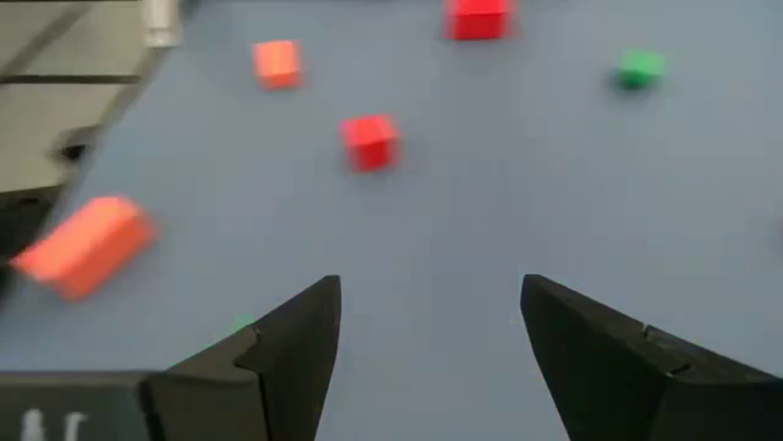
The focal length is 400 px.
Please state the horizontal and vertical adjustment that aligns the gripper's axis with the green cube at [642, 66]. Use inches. right by 8.1 inches, up by 2.5 inches
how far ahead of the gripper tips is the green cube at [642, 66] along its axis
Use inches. 10.8 inches
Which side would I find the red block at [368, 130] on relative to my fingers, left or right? left
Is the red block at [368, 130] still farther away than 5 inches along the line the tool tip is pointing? yep
